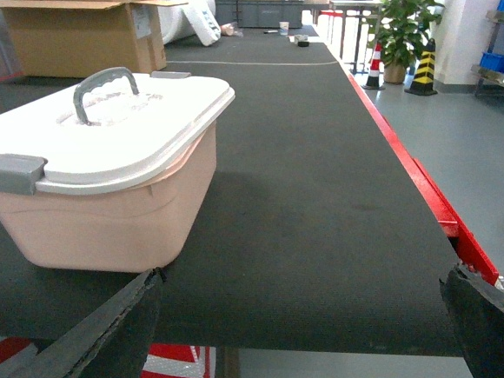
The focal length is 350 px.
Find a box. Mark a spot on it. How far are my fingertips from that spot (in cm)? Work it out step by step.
Where the fingertips would meet: pixel (300, 278), depth: about 10.1 cm
Box: pixel (100, 213), depth: about 34.4 cm
Ahead = object depth - fingertip depth = 34.4 - 10.1 = 24.3 cm
Right of the fingertips: about -17.6 cm
Down from the fingertips: about -0.9 cm
Straight-line distance = sqrt(ahead^2 + right^2 + down^2) = sqrt(24.3^2 + (-17.6)^2 + (-0.9)^2) = 30.0 cm
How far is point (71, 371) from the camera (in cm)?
6.6
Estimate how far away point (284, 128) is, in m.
0.858
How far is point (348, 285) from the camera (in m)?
0.410
